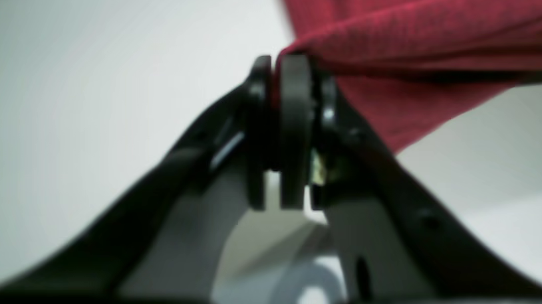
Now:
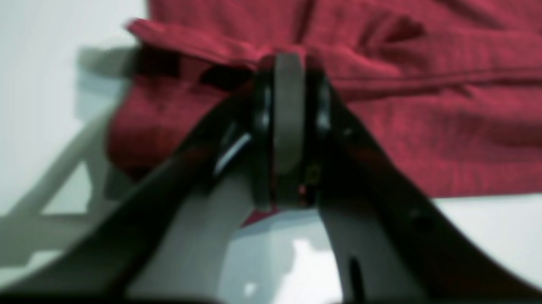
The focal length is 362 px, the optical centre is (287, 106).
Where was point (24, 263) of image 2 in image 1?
[290, 225]
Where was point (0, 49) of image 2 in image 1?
hidden
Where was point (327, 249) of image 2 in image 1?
[486, 181]
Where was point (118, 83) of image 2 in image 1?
hidden
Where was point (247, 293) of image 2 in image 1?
hidden
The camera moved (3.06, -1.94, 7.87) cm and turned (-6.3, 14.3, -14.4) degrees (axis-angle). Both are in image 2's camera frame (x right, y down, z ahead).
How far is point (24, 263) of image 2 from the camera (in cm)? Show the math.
In image 1: (290, 225)
Lens distortion: small
Corrected for the turn = (290, 225) rotated by (6.3, -14.3, 14.4) degrees = (175, 172)
Shift in x = 175 - 24 = 151 px
Pixels from centre = 175 - 287 = -112 px
Depth = (focal length × move right - pixels from centre × move ahead) / shift = (362 × 3.06 - (-112) × 7.87) / 151 = (1107.72 - (-881.44)) / 151 = 1989.16 / 151 = 13.2 cm
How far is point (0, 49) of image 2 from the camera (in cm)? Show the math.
In image 1: hidden, so can't triangulate
Estimated depth ≈ 15.4 cm
